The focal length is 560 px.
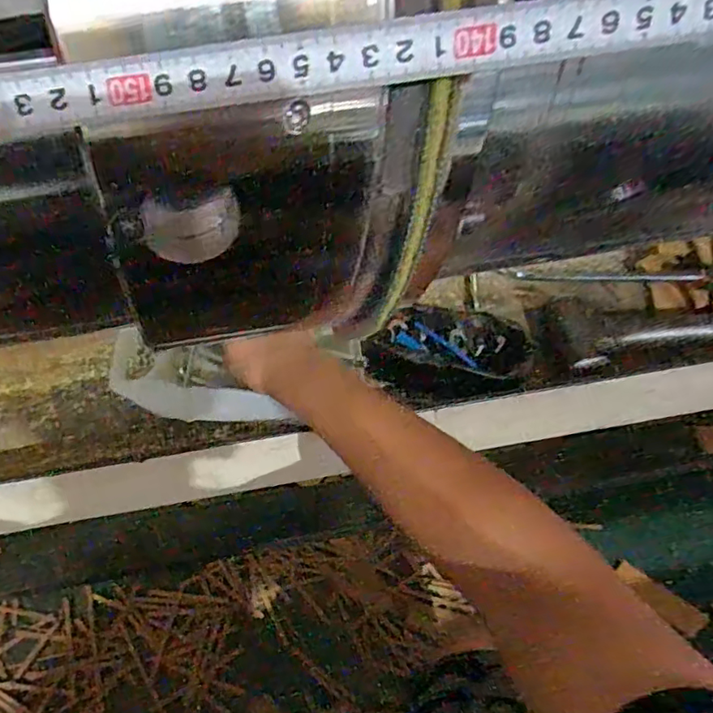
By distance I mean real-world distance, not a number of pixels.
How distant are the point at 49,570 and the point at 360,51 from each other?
0.85 m

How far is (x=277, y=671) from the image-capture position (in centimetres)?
75.2

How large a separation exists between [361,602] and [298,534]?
0.14m

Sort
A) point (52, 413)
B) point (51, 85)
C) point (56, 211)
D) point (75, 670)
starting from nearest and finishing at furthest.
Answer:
point (51, 85) → point (56, 211) → point (52, 413) → point (75, 670)

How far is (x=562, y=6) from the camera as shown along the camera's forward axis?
192 mm

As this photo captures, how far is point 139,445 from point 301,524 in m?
0.40

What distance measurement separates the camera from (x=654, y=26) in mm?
201

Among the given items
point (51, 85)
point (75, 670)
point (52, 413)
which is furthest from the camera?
point (75, 670)

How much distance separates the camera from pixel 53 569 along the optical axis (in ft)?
2.47

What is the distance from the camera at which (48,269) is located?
0.20 meters

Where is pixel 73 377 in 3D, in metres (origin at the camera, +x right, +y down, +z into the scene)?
(-0.290, 0.022, 0.528)

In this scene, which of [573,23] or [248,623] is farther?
[248,623]

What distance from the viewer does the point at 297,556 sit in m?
0.82

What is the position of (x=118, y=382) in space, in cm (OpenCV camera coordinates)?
(-22.2, 2.5, 48.6)

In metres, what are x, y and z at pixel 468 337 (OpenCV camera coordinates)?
(0.104, -0.011, 0.600)

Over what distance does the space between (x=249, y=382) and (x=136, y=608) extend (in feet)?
1.76

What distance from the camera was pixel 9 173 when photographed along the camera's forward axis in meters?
0.17

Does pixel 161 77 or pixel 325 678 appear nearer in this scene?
pixel 161 77

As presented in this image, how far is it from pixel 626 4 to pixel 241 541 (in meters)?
0.78

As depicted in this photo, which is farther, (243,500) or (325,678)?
(243,500)

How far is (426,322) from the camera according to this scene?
0.60 meters

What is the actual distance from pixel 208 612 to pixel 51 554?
26.5 cm

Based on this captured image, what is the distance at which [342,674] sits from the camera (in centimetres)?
75.0
